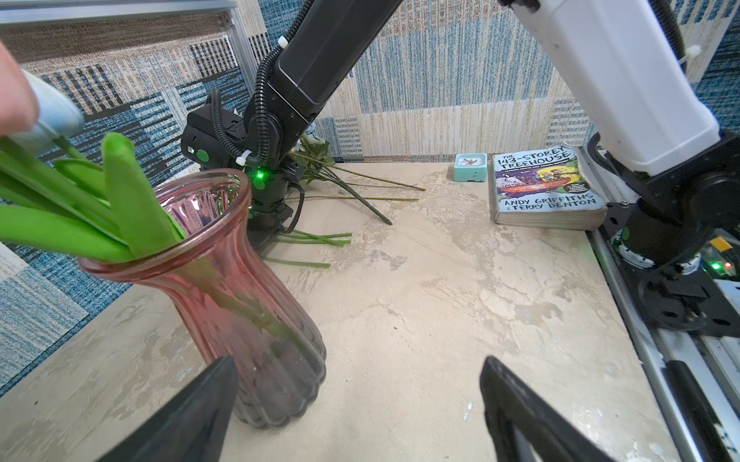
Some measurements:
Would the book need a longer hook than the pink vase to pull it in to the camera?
yes
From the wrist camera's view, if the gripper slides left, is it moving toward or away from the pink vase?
toward
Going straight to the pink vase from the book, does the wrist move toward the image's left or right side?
left
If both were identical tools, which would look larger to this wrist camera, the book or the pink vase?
the pink vase
